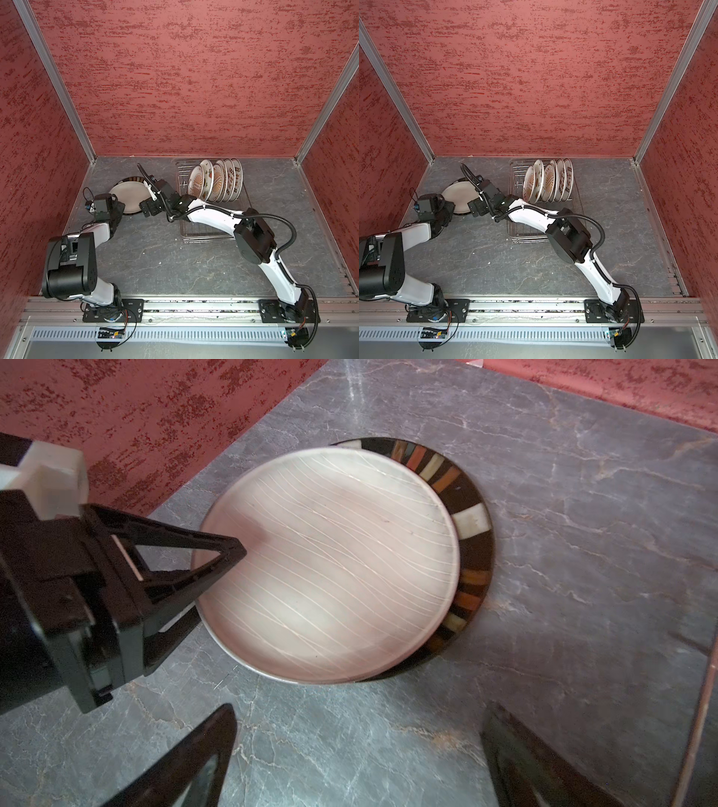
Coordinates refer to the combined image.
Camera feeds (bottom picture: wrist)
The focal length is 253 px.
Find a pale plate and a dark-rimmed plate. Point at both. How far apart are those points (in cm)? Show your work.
Pale plate: at (330, 560), depth ≈ 21.6 cm
Dark-rimmed plate: at (472, 540), depth ≈ 20.3 cm
Offset in the image plane ≈ 11.6 cm
Depth offset = 21.6 − 20.3 = 1.3 cm
Straight-line distance = √(offset in the image plane² + depth offset²) = √(11.6² + 1.3²) = 11.7 cm
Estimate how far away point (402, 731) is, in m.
0.178
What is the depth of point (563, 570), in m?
0.202
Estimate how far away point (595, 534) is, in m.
0.210
